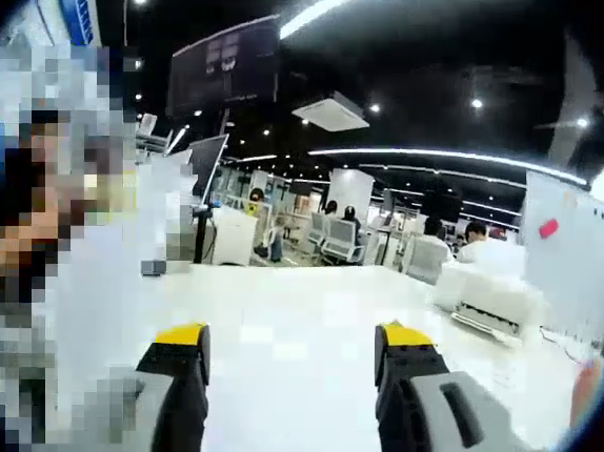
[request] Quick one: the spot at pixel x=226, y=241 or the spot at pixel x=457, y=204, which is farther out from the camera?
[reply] spot at pixel x=457, y=204
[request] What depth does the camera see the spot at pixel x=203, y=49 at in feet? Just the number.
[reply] 2.0
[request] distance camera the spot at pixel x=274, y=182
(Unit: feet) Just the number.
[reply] 17.2
